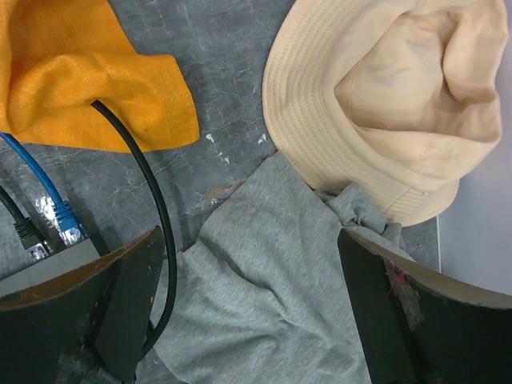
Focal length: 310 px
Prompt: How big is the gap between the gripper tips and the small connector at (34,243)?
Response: 19.2 cm

